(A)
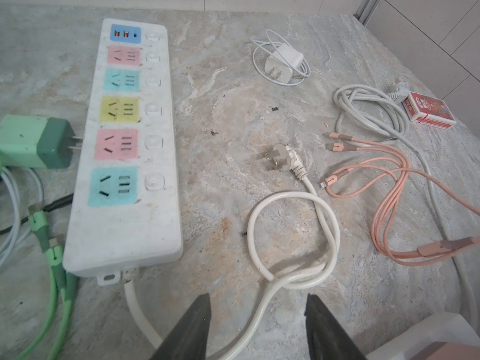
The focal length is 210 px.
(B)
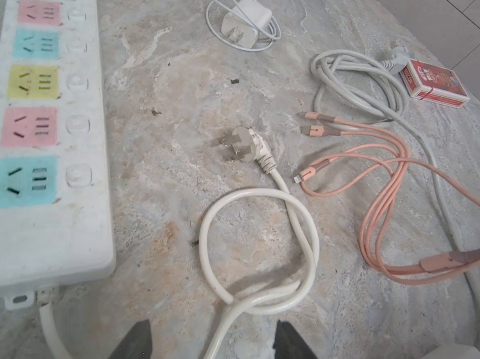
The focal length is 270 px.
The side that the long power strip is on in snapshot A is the left.
